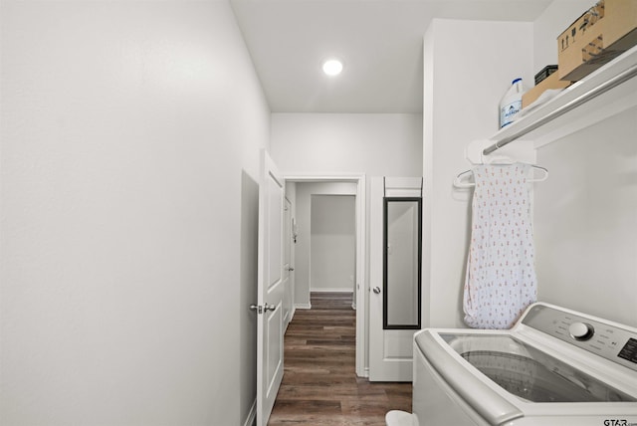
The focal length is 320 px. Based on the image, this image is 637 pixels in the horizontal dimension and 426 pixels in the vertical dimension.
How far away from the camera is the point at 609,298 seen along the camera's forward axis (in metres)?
1.17

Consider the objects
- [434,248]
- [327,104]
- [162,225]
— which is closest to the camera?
[162,225]

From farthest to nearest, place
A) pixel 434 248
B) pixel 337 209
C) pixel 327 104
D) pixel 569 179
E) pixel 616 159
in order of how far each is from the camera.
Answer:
1. pixel 337 209
2. pixel 327 104
3. pixel 434 248
4. pixel 569 179
5. pixel 616 159

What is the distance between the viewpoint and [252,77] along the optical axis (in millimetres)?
2184

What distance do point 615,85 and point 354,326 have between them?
4092 mm

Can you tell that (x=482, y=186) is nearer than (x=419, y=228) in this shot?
Yes

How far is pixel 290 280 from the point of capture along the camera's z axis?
500 cm

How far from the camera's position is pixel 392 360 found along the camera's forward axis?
291 centimetres

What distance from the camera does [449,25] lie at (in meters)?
1.72

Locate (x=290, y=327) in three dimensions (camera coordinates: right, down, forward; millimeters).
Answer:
(-402, 1628, 4492)

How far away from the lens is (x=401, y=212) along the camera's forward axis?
2967mm

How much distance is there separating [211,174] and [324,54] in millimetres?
1210

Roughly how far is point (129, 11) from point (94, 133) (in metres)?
0.35

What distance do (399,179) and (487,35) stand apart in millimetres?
1388

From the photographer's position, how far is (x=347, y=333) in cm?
421

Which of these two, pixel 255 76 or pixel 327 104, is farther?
pixel 327 104

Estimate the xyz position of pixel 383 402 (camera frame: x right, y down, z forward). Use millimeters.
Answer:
(520, 1512, 2529)

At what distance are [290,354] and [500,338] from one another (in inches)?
103

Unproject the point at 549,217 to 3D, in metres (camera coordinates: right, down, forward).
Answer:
(1.10, 0.02, 1.51)

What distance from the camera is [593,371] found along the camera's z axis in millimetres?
973

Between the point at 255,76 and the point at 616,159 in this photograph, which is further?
the point at 255,76

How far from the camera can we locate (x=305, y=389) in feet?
8.79

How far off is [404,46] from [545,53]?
76cm
